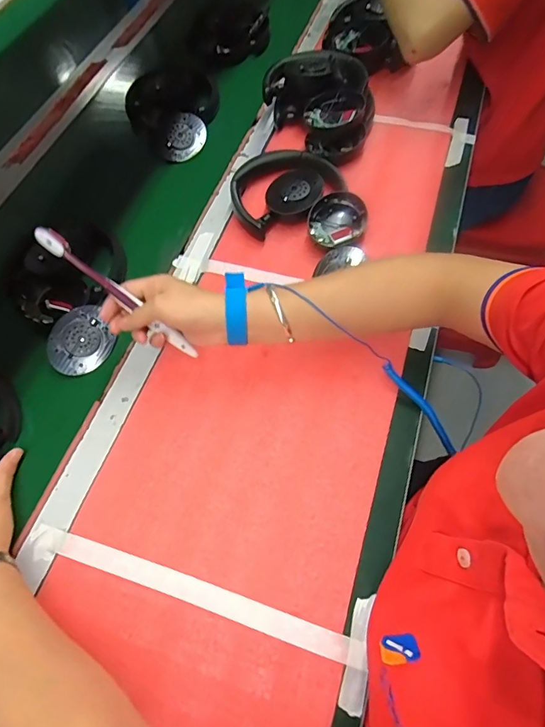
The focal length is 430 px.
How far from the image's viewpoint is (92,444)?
45.0 cm

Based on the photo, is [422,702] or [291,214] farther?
[291,214]

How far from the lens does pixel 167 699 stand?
341mm

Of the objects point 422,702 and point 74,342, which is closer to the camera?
point 422,702

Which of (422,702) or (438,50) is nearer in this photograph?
(422,702)

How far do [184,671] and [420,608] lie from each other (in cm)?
20.5

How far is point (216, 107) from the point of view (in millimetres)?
690

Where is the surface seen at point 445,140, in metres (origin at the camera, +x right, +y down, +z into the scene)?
(0.260, -0.335, 0.649)

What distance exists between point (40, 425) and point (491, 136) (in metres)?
0.947

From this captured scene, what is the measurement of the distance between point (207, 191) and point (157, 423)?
473 mm

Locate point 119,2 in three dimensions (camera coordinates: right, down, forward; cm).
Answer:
(-61.3, -144.5, 170.7)

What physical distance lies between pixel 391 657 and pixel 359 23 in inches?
34.41

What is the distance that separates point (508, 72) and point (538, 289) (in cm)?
61.3

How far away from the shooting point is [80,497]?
1.391ft

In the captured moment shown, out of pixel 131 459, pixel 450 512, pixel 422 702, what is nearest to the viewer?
pixel 422 702

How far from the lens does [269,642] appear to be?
355 mm

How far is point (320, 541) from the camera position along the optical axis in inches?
15.39

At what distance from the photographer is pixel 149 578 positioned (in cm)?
38.2

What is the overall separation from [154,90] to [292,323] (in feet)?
1.782

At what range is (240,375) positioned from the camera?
474 millimetres

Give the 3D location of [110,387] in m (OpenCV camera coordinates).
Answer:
(-0.184, 0.027, 0.480)

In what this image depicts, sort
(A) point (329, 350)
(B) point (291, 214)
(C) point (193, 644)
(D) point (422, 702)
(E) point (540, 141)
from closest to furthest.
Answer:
1. (D) point (422, 702)
2. (C) point (193, 644)
3. (A) point (329, 350)
4. (B) point (291, 214)
5. (E) point (540, 141)

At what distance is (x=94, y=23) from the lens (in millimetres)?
1807
